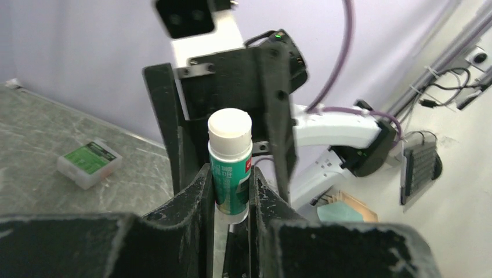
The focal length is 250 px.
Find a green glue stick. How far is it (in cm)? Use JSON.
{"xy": [230, 165], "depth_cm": 10.4}
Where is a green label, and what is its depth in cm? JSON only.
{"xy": [90, 164], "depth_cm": 56.9}
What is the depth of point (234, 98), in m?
0.209
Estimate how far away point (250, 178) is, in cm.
11.9
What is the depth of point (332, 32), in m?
0.630
